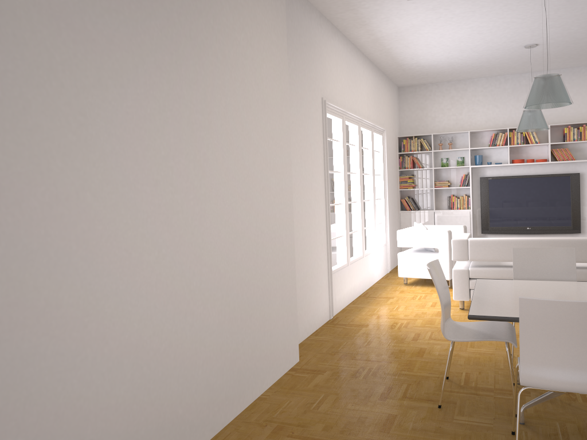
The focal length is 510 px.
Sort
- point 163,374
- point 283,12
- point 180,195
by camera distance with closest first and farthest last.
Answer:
1. point 163,374
2. point 180,195
3. point 283,12

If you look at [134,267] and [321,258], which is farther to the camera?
[321,258]

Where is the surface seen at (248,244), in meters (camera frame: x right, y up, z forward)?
(-0.32, -0.25, 3.59)

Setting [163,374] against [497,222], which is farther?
[497,222]

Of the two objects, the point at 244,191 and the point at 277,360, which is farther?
the point at 277,360

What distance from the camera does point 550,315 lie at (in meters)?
2.42

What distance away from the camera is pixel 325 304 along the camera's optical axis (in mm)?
5683

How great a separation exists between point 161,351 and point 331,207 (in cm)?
373

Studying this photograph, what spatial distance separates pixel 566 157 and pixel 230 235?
25.2ft

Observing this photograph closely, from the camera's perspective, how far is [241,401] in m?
3.44

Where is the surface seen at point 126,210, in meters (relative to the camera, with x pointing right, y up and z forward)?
(-0.80, -0.01, 2.43)

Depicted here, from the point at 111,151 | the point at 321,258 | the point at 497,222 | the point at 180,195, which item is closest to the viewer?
the point at 111,151

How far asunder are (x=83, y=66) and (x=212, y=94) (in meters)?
1.07

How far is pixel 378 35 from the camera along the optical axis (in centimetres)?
671

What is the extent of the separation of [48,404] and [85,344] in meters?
0.27

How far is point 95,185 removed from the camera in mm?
2242

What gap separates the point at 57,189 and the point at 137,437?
1.27 m

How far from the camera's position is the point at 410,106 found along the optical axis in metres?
10.2

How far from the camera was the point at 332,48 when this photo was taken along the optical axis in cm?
614

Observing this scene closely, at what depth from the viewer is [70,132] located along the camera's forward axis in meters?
2.12

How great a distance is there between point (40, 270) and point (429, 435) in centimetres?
235

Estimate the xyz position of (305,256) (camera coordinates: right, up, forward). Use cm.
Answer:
(12, -48, 513)

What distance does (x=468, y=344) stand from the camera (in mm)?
4723
